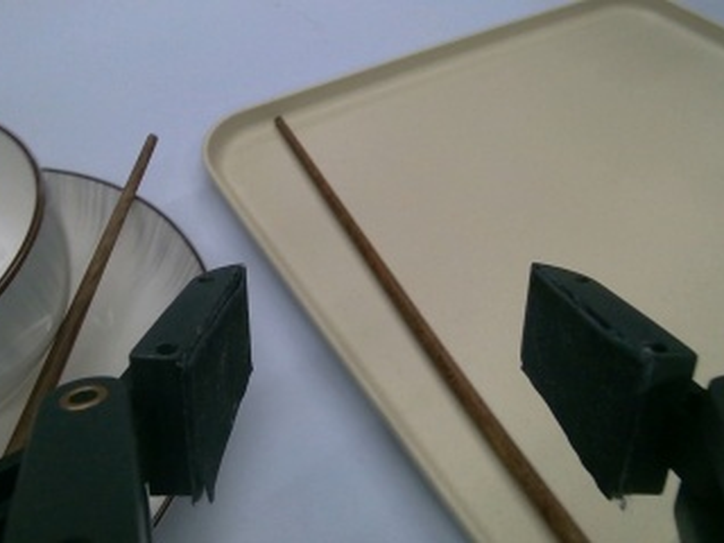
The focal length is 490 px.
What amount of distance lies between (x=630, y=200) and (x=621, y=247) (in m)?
0.035

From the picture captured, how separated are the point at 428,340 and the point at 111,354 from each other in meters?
0.119

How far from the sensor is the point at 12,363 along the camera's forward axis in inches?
4.90

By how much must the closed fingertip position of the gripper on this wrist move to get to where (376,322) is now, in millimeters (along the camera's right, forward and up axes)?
(2, 86, -13)

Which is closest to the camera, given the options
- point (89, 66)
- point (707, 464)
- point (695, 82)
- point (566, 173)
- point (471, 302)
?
point (707, 464)

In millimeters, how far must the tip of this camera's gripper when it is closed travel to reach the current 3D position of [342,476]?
81

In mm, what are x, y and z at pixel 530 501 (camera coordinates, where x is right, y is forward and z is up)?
(56, 165, -76)

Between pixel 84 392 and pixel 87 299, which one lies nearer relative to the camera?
pixel 84 392

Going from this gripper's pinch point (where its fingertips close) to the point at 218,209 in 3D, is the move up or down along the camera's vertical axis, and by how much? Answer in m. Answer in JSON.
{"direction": "up", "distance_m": 0.037}

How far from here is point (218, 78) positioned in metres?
0.292

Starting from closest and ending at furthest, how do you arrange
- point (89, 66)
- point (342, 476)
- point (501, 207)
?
point (342, 476), point (501, 207), point (89, 66)

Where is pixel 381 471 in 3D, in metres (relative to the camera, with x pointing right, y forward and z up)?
(0.006, 0.167, -0.068)

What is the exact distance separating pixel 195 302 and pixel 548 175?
0.747 feet

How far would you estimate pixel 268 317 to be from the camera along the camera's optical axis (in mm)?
198

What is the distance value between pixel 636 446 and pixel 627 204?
0.708ft

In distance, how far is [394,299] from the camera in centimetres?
20.6

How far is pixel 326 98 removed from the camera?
27.9 cm

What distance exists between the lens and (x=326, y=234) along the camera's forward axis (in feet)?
0.735

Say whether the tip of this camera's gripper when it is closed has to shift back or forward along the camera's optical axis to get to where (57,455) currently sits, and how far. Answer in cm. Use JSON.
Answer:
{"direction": "back", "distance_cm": 5.9}

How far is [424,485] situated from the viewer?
16.6 cm

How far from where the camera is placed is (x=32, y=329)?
0.128 metres

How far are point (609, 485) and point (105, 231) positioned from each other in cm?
18.8

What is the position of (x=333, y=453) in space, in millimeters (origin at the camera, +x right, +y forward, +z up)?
(-10, 169, -63)

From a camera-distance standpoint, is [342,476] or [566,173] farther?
[566,173]

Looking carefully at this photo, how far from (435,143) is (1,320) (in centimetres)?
21.7

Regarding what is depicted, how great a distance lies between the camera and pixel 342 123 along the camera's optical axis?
273mm
